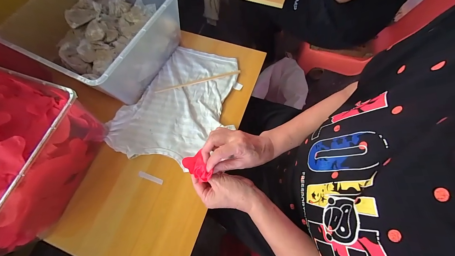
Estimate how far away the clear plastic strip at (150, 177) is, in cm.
42.1
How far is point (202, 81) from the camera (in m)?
0.49
